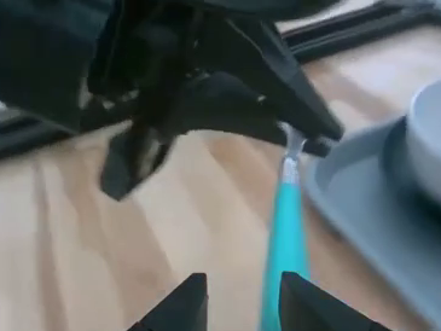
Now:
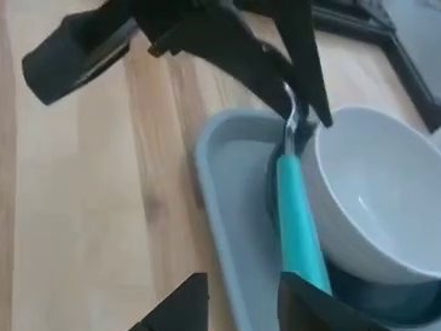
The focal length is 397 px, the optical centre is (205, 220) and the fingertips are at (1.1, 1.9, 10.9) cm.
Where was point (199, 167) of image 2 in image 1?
[320, 206]
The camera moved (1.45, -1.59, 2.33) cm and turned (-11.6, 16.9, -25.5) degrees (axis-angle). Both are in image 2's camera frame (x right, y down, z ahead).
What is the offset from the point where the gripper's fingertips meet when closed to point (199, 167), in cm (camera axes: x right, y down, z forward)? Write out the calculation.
Match in image 1: (320, 206)
Lens distortion: small
Without the rotation = (320, 206) rotated by (11.6, -16.9, 25.5) degrees = (217, 153)
Disparity in x = 217 - 199 = 18 px
Pixels from centre = 217 - 205 = 12 px
Depth = (focal length * move right - pixels from centre * move ahead) / disparity = (397 * 1.45 - 12 * 2.33) / 18 = (575.65 - 27.96) / 18 = 547.69 / 18 = 30.4 cm
Right of the camera = (x - centre x) * depth / focal length = (199 - 205) * 30.4 / 397 = -0.5 cm
Down from the camera = (y - centre y) * depth / focal length = (167 - 220) * 30.4 / 397 = -4.1 cm
From the fingertips = (right, down, depth) - fingertips = (-0.5, -4.1, 30.4) - (1.1, 1.9, 10.9) = (-1.6, -6.0, 19.5) cm
Would the fingertips close on that exact spot? no
